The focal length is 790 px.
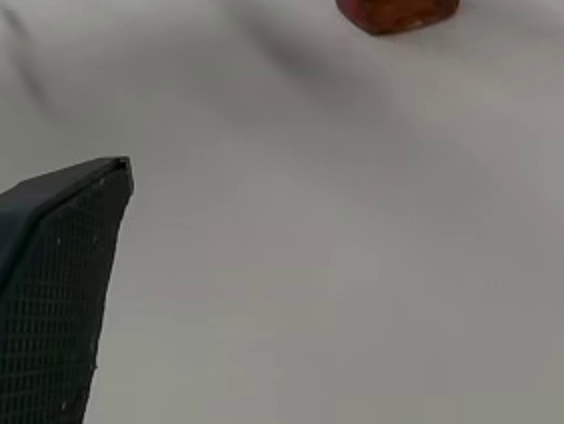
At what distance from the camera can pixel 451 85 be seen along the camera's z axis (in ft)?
1.043

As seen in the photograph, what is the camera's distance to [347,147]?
29.2 cm

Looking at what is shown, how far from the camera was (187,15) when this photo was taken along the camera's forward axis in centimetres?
37.1

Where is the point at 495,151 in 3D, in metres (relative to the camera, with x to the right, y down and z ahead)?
(0.079, -0.022, 0.287)

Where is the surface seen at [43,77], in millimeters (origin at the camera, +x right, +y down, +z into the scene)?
(-102, -58, 338)

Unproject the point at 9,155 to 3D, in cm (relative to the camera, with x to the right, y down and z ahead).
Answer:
(-10.2, -2.2, 30.1)

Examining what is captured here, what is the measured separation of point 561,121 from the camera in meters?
0.299

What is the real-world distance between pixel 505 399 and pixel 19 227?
16.8cm

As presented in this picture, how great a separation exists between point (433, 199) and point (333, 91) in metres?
0.073

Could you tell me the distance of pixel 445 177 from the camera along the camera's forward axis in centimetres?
27.8

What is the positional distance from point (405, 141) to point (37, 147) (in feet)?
0.459

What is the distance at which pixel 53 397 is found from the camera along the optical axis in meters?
0.079

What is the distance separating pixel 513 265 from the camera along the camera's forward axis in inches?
9.68

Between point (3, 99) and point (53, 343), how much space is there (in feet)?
0.892

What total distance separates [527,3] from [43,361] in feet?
1.118

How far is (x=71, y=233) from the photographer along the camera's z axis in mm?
83

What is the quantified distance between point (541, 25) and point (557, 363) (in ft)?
0.618

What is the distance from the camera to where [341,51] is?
0.341m
